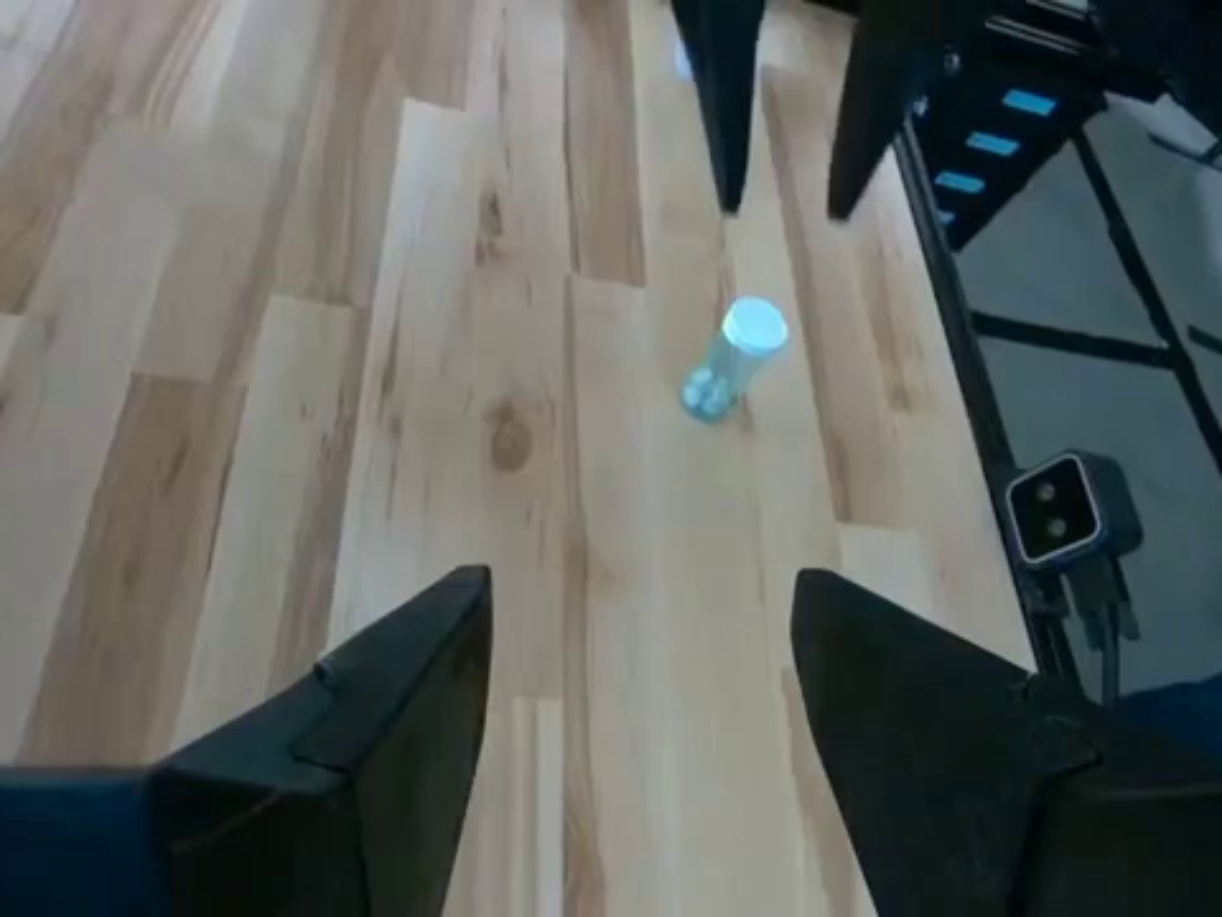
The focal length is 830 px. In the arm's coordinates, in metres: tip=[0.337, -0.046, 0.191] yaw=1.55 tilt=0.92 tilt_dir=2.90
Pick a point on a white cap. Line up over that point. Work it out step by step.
White cap: at (757, 327)
Spot straight below the gripper: (451, 821)
Offset right in the picture ≈ 0.104 m
Offset up in the picture ≈ 0.188 m
Picture right, in the arm's axes = (cos(yaw), sin(yaw)) = (cos(1.55), sin(1.55)) = (0.021, 1.000)
Picture up, in the arm's axes = (-sin(yaw), cos(yaw)) = (-1.000, 0.021)
Move = offset right * picture right + offset up * picture up = 0.104 * (0.021, 1.000) + 0.188 * (-1.000, 0.021) = (-0.186, 0.108) m
Goal = tip + move = (0.337, -0.046) + (-0.186, 0.108) = (0.151, 0.062) m
Distance to move = sqrt((-0.186)^2 + 0.108^2) = 0.215 m
Lined up before the move (within 0.02 m)? 0.215 >= 0.02, so no
